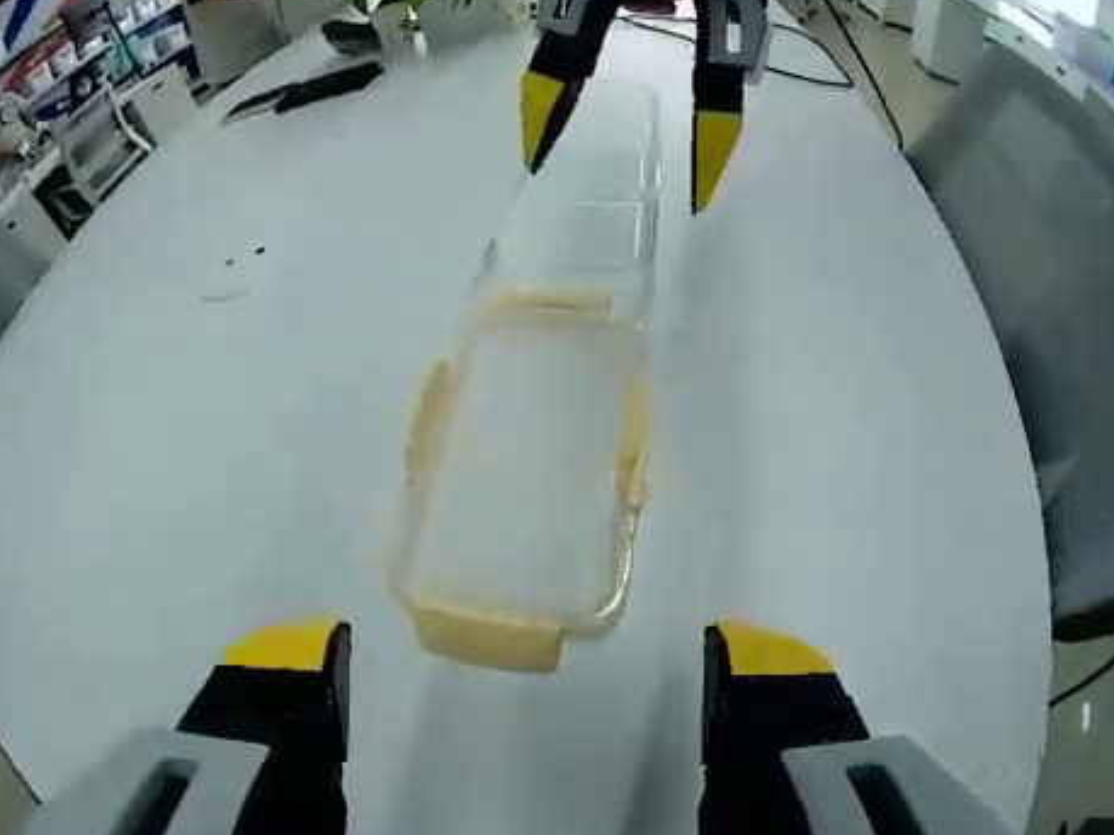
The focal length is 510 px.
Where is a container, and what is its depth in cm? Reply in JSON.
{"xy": [527, 440], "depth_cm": 25.7}
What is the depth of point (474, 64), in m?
0.587
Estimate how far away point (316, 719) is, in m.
0.067
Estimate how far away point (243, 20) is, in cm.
105.0
